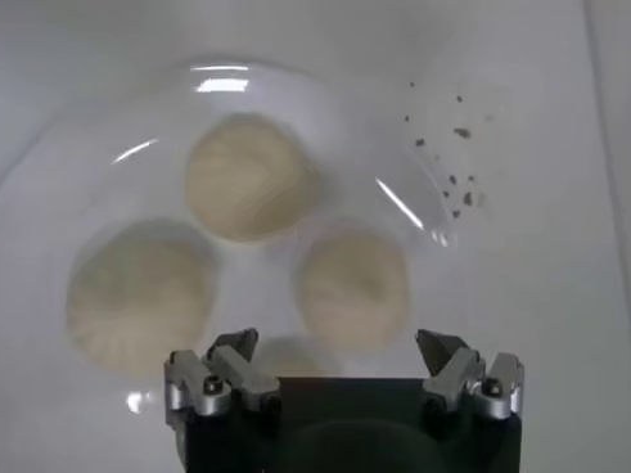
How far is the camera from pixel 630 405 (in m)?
0.35

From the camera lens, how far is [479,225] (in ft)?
1.11

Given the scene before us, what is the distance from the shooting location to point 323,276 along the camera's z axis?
0.991 feet

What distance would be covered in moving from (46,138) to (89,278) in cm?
8.9

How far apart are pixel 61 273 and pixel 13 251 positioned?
0.093 feet

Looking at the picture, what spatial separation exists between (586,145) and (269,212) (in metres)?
0.29

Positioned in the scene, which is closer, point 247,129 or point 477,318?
point 247,129

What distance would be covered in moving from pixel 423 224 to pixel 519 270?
0.10 m

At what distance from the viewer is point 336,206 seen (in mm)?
306

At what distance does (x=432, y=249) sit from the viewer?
31.9 centimetres

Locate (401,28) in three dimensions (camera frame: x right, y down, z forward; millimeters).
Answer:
(70, -167, 338)

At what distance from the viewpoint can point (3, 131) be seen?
0.27 m

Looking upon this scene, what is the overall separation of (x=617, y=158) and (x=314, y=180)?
0.28 metres

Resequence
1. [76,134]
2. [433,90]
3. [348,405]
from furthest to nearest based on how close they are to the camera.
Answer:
[433,90]
[76,134]
[348,405]

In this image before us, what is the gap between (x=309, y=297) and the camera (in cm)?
29.8

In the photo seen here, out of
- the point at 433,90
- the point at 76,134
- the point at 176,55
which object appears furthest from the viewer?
the point at 433,90

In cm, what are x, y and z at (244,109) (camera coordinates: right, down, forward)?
(-4.9, -8.8, 29.2)

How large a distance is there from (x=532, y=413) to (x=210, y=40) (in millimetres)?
378

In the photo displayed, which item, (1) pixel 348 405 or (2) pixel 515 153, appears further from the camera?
(2) pixel 515 153

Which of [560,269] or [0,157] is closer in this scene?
[0,157]

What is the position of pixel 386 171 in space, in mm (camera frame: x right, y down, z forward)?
(52, -48, 312)

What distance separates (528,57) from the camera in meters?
0.36

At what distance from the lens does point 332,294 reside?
0.30 m
